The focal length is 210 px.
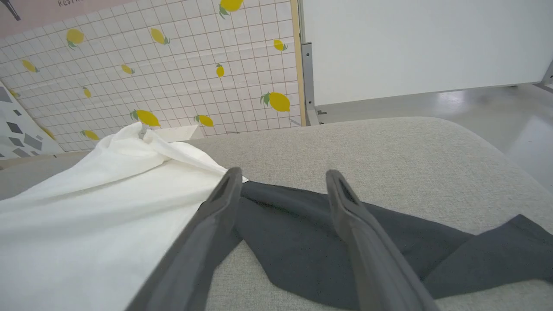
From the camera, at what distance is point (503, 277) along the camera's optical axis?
17.6cm

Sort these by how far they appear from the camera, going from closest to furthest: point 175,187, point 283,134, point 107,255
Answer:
point 107,255 < point 175,187 < point 283,134

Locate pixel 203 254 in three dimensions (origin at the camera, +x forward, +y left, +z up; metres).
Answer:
(0.065, 0.022, -0.031)

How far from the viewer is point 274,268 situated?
200mm

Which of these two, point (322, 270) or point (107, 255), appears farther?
point (107, 255)

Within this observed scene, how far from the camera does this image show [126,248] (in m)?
0.219

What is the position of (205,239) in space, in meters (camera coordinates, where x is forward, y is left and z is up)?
(0.068, 0.023, -0.028)

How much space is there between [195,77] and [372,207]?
80.0 cm

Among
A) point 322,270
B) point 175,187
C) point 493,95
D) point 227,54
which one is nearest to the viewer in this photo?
point 322,270

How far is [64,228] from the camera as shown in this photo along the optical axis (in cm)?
23.3

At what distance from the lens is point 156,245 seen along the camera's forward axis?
218 millimetres

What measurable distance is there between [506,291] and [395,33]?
96.6 centimetres

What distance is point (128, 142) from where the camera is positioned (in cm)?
32.8

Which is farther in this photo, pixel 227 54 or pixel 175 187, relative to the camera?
pixel 227 54

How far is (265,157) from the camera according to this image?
33.8 centimetres

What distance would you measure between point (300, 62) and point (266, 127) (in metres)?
0.303

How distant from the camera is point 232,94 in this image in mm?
851

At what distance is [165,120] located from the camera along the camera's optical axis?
93.9 cm

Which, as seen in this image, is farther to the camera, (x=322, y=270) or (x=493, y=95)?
(x=493, y=95)

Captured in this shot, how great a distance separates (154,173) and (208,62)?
601 millimetres

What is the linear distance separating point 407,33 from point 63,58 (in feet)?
4.495

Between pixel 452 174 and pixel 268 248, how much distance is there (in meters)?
0.256

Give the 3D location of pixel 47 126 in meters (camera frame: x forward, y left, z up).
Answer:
(0.974, 1.112, 0.134)
